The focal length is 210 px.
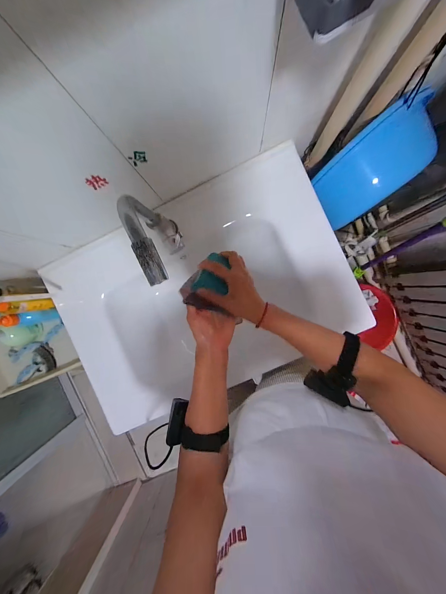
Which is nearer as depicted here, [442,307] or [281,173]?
[281,173]

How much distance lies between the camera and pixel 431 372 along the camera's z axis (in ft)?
3.298

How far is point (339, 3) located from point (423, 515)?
423 mm

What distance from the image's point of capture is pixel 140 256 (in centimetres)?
28.2

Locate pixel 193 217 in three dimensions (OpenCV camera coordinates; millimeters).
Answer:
(-82, -222, 578)

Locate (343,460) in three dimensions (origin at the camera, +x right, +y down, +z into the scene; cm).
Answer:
(13.3, 18.1, 23.0)

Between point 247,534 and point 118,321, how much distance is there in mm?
496

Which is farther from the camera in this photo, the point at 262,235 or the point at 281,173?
the point at 262,235

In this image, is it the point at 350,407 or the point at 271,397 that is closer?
the point at 350,407

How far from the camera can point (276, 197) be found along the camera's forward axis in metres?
0.535

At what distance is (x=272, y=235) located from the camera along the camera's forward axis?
22.48 inches

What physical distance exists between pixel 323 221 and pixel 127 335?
0.577m

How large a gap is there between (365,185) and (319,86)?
0.927ft

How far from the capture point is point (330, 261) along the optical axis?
19.74 inches

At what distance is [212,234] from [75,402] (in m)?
1.522

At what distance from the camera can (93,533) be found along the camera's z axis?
45.65 inches

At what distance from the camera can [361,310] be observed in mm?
475

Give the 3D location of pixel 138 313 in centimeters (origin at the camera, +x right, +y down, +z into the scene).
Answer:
(-23.9, 4.6, 58.5)

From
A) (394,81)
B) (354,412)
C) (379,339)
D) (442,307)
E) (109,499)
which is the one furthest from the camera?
(109,499)

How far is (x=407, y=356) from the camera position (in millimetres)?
1115

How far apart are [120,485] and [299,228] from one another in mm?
1863

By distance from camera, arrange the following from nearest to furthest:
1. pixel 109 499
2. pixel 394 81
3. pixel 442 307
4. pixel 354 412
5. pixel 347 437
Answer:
pixel 347 437, pixel 354 412, pixel 394 81, pixel 442 307, pixel 109 499

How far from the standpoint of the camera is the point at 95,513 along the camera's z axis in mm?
1211
